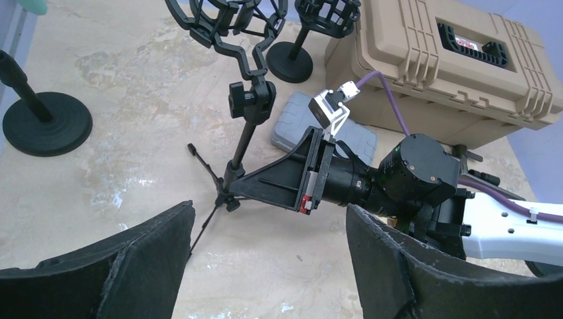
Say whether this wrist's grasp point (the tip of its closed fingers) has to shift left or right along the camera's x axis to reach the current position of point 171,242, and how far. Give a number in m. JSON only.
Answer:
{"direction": "left", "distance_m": 0.038}

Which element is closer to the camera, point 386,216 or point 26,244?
point 386,216

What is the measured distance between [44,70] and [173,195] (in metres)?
0.309

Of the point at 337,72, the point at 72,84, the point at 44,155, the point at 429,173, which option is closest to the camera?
the point at 429,173

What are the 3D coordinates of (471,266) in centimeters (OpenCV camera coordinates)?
(4.8, 2.7, 7.3)

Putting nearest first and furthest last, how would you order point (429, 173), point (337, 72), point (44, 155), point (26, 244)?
point (429, 173)
point (26, 244)
point (44, 155)
point (337, 72)

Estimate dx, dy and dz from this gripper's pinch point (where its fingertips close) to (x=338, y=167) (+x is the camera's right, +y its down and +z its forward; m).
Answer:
(0.068, -0.018, 0.178)

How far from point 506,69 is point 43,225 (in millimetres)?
808

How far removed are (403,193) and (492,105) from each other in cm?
35.7

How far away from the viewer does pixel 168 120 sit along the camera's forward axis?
19.95 inches

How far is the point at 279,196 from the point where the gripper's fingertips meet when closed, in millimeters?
173

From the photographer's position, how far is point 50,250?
1.251 feet

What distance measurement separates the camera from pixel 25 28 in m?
0.497

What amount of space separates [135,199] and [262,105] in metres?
0.325

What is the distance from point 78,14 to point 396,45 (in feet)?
1.917

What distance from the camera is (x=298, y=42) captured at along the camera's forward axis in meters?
0.585

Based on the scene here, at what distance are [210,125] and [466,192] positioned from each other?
0.414 meters

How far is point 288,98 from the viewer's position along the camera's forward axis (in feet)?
1.998

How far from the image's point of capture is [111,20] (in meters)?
0.555

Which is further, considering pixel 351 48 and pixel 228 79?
pixel 228 79

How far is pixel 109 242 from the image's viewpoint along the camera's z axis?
0.090m

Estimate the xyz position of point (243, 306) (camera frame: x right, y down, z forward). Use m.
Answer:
(-0.064, 0.216, 0.425)

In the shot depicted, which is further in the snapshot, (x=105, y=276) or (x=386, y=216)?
(x=386, y=216)

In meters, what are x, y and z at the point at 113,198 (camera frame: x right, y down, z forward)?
(-0.261, 0.055, 0.430)

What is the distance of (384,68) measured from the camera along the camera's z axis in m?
0.450

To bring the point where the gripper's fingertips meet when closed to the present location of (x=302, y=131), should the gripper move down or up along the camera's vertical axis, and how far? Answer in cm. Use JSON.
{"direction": "up", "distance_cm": 8.1}

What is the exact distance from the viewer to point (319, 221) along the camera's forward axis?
1.695 feet
